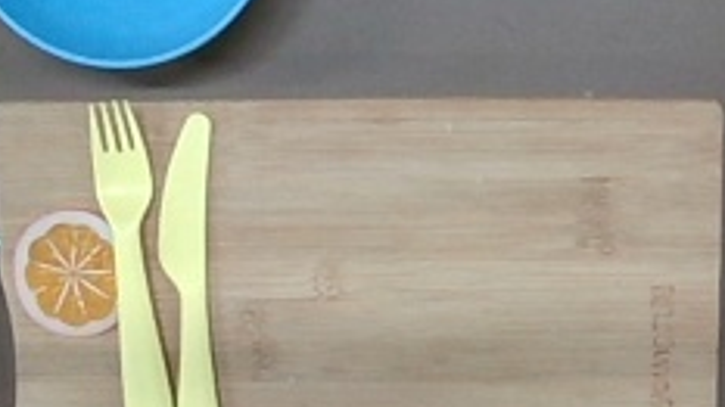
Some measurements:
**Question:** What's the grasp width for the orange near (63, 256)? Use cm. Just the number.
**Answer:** 4.7

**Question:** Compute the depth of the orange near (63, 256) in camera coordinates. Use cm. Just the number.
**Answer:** 54.9

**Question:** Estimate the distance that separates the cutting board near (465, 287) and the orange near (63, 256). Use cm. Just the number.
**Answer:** 18.3

